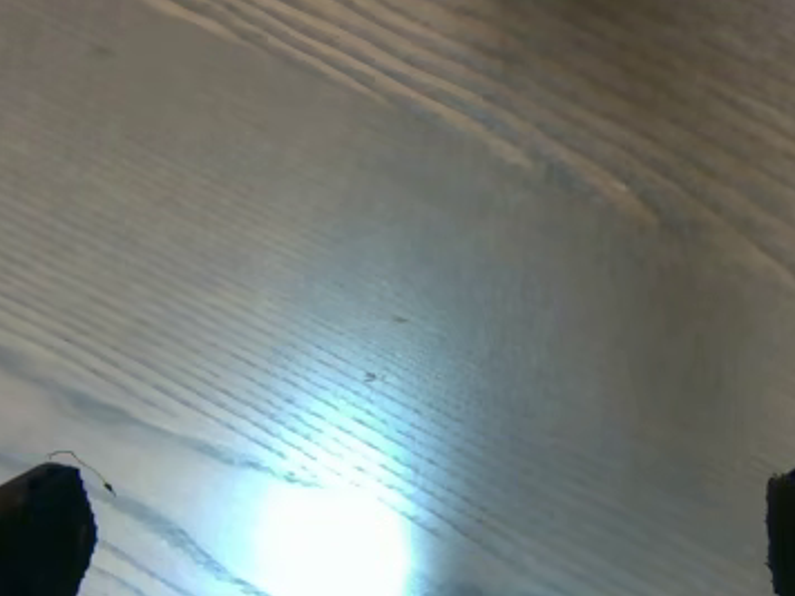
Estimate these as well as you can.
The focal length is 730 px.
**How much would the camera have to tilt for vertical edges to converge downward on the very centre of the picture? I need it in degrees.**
8

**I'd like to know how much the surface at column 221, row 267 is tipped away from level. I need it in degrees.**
0

